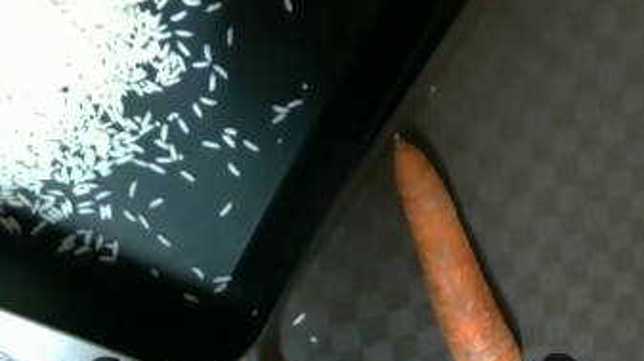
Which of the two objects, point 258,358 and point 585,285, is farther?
point 585,285

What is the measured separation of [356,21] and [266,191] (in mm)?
76

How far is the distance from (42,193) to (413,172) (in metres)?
0.141

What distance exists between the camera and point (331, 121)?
24.4 centimetres

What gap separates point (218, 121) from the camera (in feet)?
0.781

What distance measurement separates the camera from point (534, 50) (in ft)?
0.858

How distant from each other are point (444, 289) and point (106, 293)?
0.132 metres

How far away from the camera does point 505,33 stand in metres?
0.257

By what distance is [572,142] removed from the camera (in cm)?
27.5

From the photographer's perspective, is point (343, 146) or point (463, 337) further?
point (463, 337)

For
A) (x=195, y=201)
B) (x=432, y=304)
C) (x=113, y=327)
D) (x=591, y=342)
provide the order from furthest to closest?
(x=591, y=342)
(x=432, y=304)
(x=195, y=201)
(x=113, y=327)

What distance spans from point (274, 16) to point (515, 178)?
0.411 ft

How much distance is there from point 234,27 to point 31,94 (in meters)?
0.077

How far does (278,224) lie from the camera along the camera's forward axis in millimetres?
246

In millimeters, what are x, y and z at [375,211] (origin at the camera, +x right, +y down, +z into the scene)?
(22, 13, 260)

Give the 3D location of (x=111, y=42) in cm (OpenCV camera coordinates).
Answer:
(-7.6, -5.0, 22.4)

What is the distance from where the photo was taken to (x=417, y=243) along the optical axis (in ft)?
0.834

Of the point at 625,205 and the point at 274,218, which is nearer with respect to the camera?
the point at 274,218

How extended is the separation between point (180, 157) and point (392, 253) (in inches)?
3.83

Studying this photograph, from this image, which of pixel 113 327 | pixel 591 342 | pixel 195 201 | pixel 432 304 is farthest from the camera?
pixel 591 342

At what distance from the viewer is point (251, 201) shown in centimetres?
24.7

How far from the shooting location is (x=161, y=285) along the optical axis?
246 millimetres

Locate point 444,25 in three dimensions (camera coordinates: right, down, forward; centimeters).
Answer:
(4.9, -6.3, 25.0)
